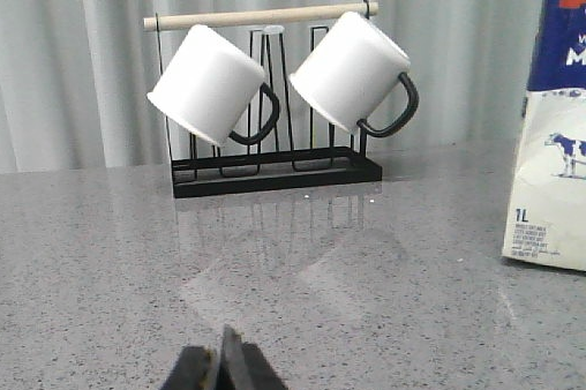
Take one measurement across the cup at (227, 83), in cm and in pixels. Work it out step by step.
Actual size ≈ 8.6 cm
Opposite edges: (193, 133), (247, 55)
Size in pixels = √((247 - 193)² + (133 - 55)²) = 95 px
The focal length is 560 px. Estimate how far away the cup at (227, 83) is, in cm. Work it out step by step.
Distance = focal length × actual size / size in pixels = 560 × 8.6 / 95 = 50.7 cm
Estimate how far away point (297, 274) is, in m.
0.40
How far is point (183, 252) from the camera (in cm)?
45.1
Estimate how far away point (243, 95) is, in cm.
54.2
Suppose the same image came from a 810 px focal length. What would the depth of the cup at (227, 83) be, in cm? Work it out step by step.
Distance = focal length × actual size / size in pixels = 810 × 8.6 / 95 = 73.3 cm
